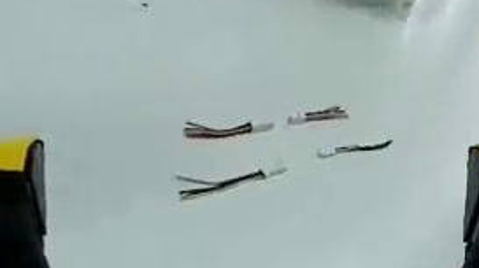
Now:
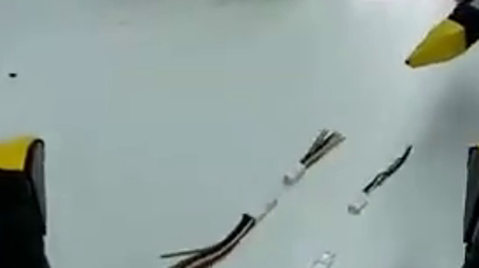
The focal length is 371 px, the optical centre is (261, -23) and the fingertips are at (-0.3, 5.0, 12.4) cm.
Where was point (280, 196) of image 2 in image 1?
[278, 125]
